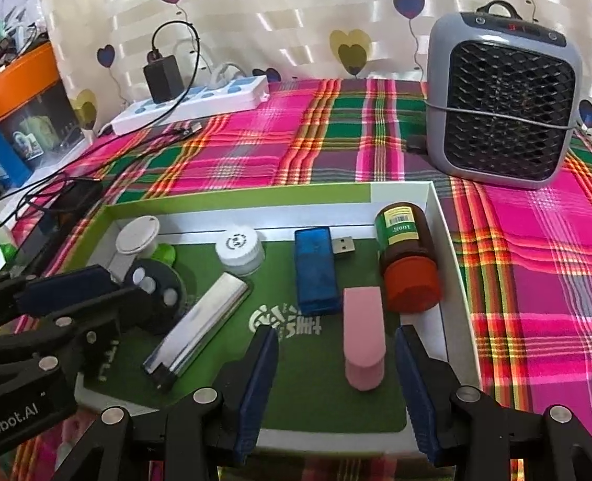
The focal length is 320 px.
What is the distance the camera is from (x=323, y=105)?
0.371m

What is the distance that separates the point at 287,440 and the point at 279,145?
0.260 m

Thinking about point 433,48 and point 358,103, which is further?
point 358,103

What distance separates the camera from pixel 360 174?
0.823 feet

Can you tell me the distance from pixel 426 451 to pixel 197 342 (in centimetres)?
12.7

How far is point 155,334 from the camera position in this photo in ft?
0.571

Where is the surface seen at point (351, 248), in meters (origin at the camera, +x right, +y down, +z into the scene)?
(0.032, 0.005, 0.186)

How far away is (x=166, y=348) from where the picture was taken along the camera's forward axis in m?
0.156

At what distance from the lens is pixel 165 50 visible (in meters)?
0.448

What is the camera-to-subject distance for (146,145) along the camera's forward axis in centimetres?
38.8

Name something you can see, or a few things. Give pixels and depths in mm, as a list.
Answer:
- grey fan heater [503,95]: 167 mm
- pink case [364,335]: 131 mm
- green-rimmed tray [241,197]: 205 mm
- blue USB stick [317,267]: 172 mm
- silver bar [202,325]: 165 mm
- white lid [137,233]: 194 mm

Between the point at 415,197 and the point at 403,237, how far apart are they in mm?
43

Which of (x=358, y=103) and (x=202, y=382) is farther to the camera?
(x=358, y=103)

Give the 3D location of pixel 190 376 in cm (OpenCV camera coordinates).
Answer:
(-5.8, 7.1, 15.4)

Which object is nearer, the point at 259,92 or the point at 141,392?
the point at 141,392

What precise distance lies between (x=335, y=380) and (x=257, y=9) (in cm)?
47.3

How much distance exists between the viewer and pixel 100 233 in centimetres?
21.9

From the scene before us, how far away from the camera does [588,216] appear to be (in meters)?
0.182
